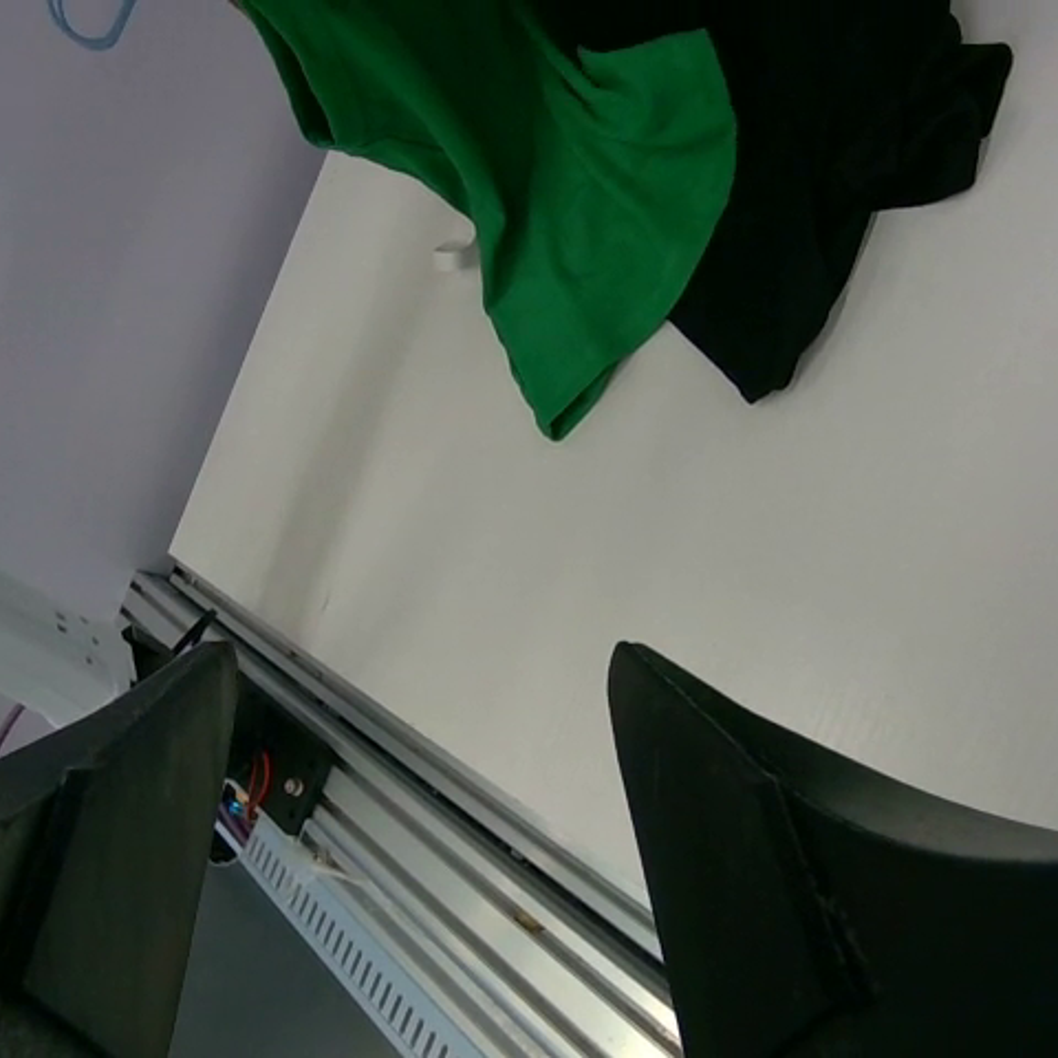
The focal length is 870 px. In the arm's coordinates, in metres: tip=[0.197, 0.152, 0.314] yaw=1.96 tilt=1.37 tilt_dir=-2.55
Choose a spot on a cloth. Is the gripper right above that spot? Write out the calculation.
Cloth: at (867, 104)
Spot straight below the gripper: (946, 799)
Error right in the image ≈ 0.047 m, ignoring height (the point only appears left of the landing spot because of the viewpoint)
Error up in the image ≈ 0.321 m
Image right, in the arm's axes = (cos(yaw), sin(yaw)) = (cos(1.96), sin(1.96)) = (-0.379, 0.925)
Image up, in the arm's axes = (-sin(yaw), cos(yaw)) = (-0.925, -0.379)
Move = error right × image right + error up × image up = 0.047 × (-0.379, 0.925) + 0.321 × (-0.925, -0.379) = (-0.315, -0.078) m
Target = tip + move = (0.197, 0.152) + (-0.315, -0.078) = (-0.118, 0.074) m
Distance to move = √((-0.315)² + (-0.078)²) = 0.325 m
Lined up (within 0.02 m)? 0.325 ≥ 0.02, so no
